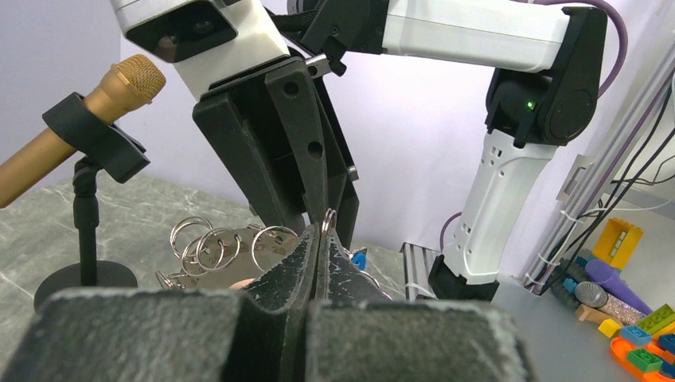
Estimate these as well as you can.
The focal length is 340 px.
Operator: Range to point (37, 143)?
Robot: The depth is 34.1 centimeters.
Operator: Camera-to-point (415, 296) range?
Robot: It's 63.6 centimeters away.
Operator: Estimate the camera's range to point (167, 244).
Robot: Its depth is about 58.5 centimeters.
Operator: Depth estimate for point (583, 247), please.
Robot: Close to 80.6 centimeters.
Operator: What distance separates point (621, 354) from the camera?
Robot: 61.2 centimeters.
